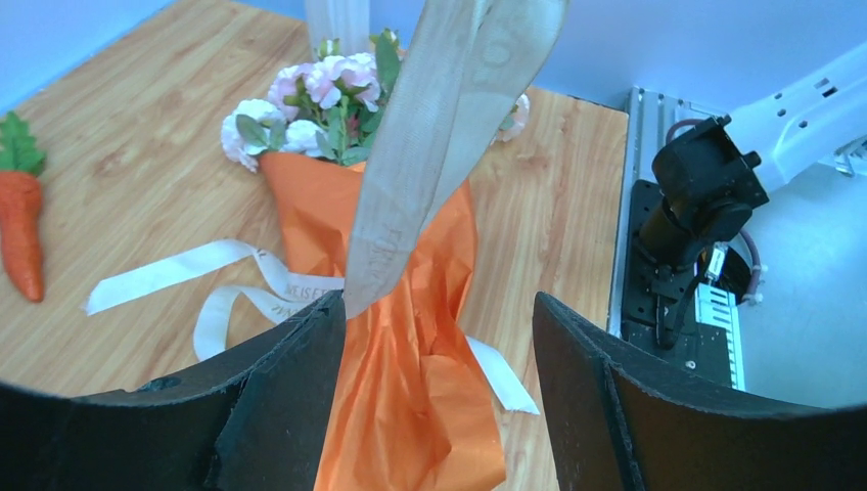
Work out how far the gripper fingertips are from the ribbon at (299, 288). Around 26.1 cm.
